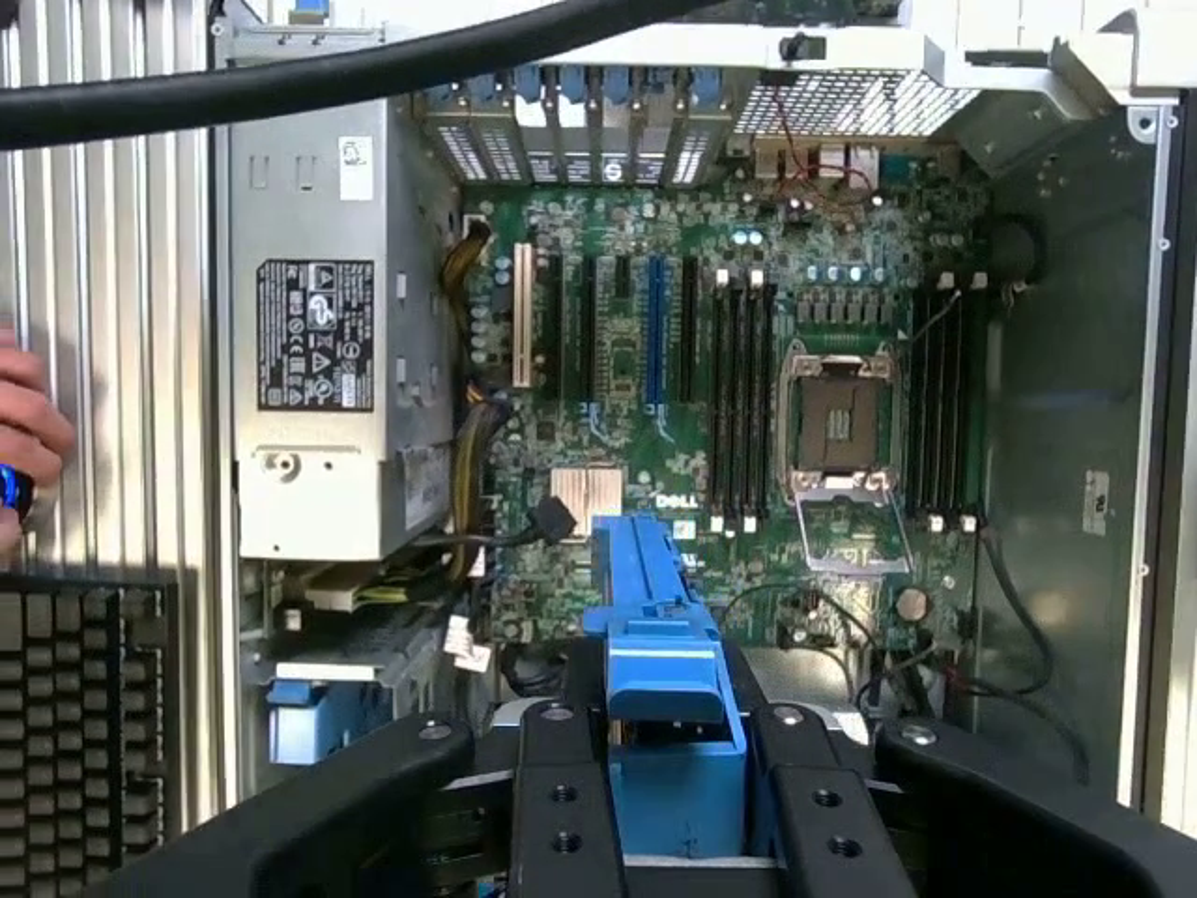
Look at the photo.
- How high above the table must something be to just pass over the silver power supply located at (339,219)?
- Approximately 0.167 metres.
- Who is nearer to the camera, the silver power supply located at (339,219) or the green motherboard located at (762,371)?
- The silver power supply.
